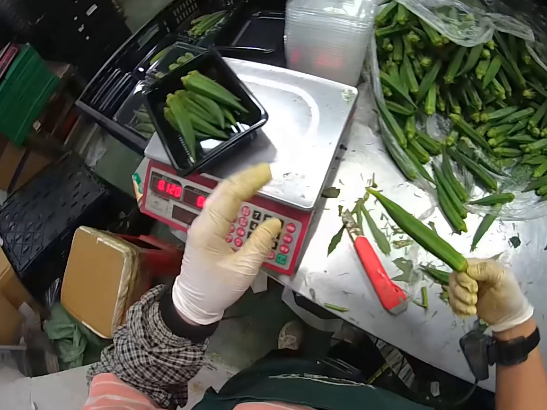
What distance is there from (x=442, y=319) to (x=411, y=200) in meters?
0.218

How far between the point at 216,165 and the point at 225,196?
19.1 cm

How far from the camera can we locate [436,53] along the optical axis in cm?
42.2

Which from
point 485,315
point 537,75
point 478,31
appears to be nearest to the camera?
point 485,315

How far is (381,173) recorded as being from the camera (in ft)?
1.602

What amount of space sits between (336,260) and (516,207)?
38.0cm

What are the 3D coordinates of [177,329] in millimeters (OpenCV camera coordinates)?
(-104, 123, 269)

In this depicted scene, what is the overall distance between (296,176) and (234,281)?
207 millimetres

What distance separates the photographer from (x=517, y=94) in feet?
1.333

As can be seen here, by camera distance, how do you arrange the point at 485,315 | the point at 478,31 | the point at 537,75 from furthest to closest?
the point at 537,75 > the point at 478,31 > the point at 485,315

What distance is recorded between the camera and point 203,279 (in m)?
0.220

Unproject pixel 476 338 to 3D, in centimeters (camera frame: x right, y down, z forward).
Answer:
(23.5, 16.2, 25.5)

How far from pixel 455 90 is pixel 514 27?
20.6 centimetres

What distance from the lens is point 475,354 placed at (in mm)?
256

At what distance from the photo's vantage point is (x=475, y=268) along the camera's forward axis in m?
0.250

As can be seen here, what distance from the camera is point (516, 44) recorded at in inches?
14.65

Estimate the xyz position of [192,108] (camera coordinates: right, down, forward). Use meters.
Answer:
(-0.134, -0.151, 0.432)

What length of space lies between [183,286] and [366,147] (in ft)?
1.346

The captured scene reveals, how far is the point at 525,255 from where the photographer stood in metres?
0.398

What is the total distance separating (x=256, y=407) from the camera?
0.200m

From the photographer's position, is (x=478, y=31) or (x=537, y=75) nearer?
(x=478, y=31)

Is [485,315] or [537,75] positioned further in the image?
[537,75]
